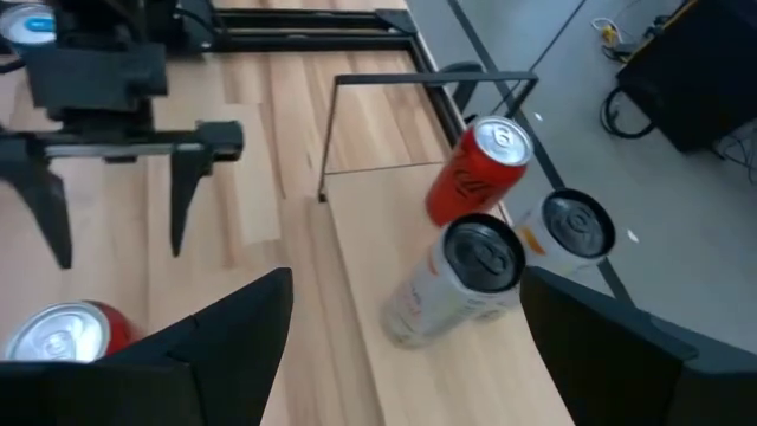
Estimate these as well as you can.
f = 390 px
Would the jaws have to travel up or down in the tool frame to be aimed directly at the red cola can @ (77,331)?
down
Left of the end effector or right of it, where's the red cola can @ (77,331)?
left
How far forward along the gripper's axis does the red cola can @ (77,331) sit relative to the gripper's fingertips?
3.9 inches
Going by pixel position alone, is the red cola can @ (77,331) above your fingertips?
no
